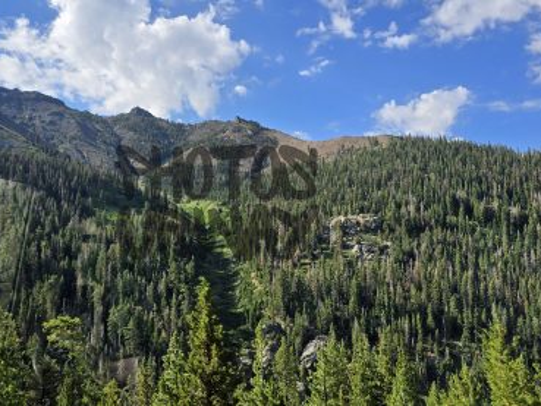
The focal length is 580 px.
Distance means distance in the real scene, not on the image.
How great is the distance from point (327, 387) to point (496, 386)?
28661 millimetres

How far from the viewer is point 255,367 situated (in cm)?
4562

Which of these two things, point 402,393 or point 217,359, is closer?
point 217,359

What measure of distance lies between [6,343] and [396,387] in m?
52.3

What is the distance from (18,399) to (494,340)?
41519mm

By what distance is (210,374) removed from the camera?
3406cm

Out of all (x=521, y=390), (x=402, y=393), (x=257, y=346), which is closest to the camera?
(x=257, y=346)

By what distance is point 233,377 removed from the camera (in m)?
34.4

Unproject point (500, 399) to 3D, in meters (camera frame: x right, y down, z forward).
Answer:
(19.55, 16.82, 51.76)

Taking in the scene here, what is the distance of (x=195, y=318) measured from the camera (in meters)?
35.9

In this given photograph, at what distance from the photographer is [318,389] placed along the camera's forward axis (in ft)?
255

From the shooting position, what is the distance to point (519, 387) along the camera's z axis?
51.0m

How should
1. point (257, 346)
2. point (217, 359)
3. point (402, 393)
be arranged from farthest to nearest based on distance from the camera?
point (402, 393)
point (257, 346)
point (217, 359)

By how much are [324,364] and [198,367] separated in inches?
1917

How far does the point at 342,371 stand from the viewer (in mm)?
79928

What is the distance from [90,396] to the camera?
3065 inches

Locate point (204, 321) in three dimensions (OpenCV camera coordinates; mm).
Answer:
(-3968, 7086, 34436)

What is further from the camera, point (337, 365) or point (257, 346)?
point (337, 365)

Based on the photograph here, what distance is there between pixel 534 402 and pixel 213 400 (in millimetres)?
30170

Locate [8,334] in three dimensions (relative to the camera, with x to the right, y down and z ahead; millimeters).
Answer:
(-22157, 11154, 47235)

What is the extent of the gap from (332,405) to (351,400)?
8.05 feet

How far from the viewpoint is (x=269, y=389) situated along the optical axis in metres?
50.5
